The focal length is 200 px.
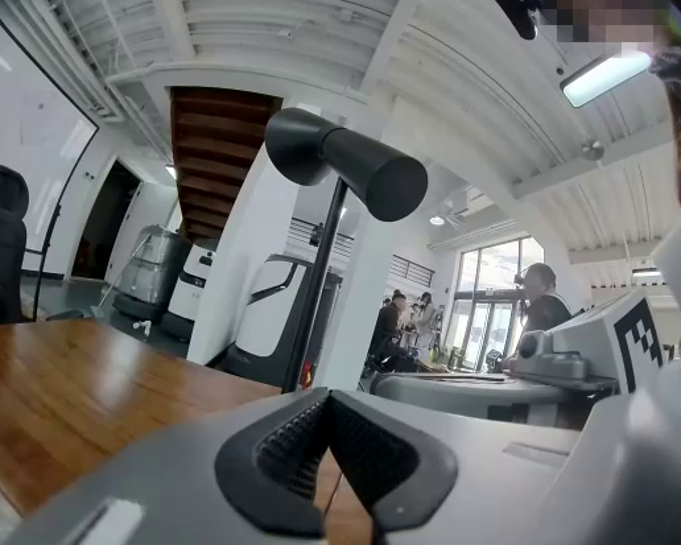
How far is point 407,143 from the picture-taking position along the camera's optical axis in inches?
56.13

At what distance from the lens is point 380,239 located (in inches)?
47.39

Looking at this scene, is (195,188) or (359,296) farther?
(195,188)

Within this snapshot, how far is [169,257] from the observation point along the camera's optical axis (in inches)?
71.54

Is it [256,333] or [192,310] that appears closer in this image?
[256,333]

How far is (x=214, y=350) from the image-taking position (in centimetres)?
128.9

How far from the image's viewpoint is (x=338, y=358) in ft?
3.44

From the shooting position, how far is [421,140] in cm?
162.4

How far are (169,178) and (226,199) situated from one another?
167.1 cm

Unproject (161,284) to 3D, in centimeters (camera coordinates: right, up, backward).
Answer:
(-197.4, -8.3, -172.9)

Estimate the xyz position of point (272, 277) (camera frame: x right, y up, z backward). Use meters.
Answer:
(-0.533, -0.036, -1.509)

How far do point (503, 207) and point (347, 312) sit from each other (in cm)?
222.7

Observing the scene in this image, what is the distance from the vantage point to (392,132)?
1.42 m

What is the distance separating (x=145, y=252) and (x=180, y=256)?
15.93 inches

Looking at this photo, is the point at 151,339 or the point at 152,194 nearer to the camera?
the point at 151,339

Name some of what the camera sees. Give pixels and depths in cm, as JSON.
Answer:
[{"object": "pole", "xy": [317, 290], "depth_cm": 14.6}]

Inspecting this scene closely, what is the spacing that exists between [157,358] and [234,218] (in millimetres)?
1025

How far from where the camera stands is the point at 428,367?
3.689 feet
